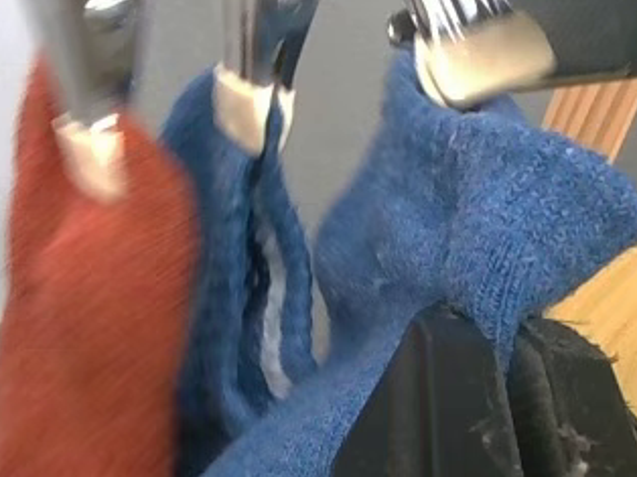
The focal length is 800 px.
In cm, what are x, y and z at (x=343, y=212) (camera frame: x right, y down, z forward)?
(0.4, -0.4, 12.7)

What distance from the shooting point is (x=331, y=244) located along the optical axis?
0.131 meters

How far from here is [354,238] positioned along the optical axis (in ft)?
0.399

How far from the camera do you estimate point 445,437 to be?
0.068 m

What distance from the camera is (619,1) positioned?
0.137 meters

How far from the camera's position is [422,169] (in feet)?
0.356

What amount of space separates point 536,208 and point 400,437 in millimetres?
35

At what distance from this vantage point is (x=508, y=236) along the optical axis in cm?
9.0

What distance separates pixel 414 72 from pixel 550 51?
2.3 cm

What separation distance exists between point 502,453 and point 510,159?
41 millimetres

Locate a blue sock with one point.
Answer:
(246, 289)

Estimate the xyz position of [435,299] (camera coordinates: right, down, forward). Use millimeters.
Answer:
(14, 7, 96)

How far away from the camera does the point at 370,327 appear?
0.367 ft

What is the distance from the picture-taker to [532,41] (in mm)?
124
